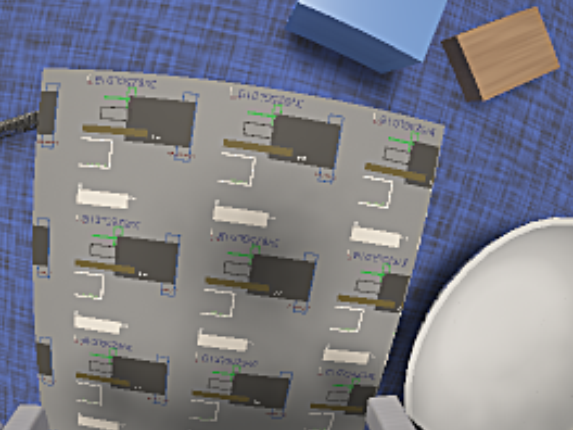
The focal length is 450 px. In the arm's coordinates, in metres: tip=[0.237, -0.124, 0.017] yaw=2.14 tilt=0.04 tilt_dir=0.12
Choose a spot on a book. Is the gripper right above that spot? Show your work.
Book: pixel (215, 294)
Going straight down, the gripper lands at: (215, 306)
Error right in the picture ≈ 0.001 m
Error up in the picture ≈ 0.005 m
Picture right, in the arm's axes = (cos(yaw), sin(yaw)) = (cos(2.14), sin(2.14)) = (-0.539, 0.842)
Picture up, in the arm's axes = (-sin(yaw), cos(yaw)) = (-0.842, -0.539)
Move = error right * picture right + error up * picture up = 0.001 * (-0.539, 0.842) + 0.005 * (-0.842, -0.539) = (-0.005, -0.002) m
New position = tip + move = (0.237, -0.124) + (-0.005, -0.002) = (0.232, -0.126) m
Distance to move = sqrt((-0.005)^2 + (-0.002)^2) = 0.005 m
Lined up (within 0.02 m)? 0.005 < 0.02, so yes
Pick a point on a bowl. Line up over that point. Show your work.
Bowl: pixel (521, 344)
Going straight down, the gripper lands at: (215, 306)
Error right in the picture ≈ 0.160 m
Error up in the picture ≈ -0.037 m
Picture right, in the arm's axes = (cos(yaw), sin(yaw)) = (cos(2.14), sin(2.14)) = (-0.539, 0.842)
Picture up, in the arm's axes = (-sin(yaw), cos(yaw)) = (-0.842, -0.539)
Move = error right * picture right + error up * picture up = 0.160 * (-0.539, 0.842) + (-0.037) * (-0.842, -0.539) = (-0.055, 0.155) m
New position = tip + move = (0.237, -0.124) + (-0.055, 0.155) = (0.182, 0.031) m
Distance to move = sqrt((-0.055)^2 + 0.155^2) = 0.164 m
Already lined up (within 0.02 m)? 0.164 >= 0.02, so no
